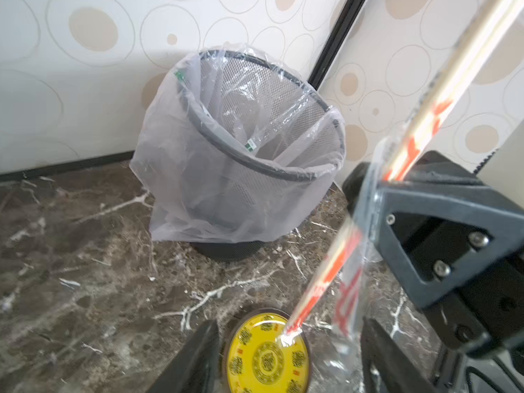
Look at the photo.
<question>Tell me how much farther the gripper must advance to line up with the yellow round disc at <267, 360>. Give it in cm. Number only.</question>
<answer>16.9</answer>
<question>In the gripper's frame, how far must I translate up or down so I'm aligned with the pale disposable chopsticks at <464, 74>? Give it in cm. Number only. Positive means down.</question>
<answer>-8.8</answer>
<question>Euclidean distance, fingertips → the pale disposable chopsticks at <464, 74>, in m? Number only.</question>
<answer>0.107</answer>
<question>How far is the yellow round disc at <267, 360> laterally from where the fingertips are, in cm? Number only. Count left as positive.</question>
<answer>3.5</answer>
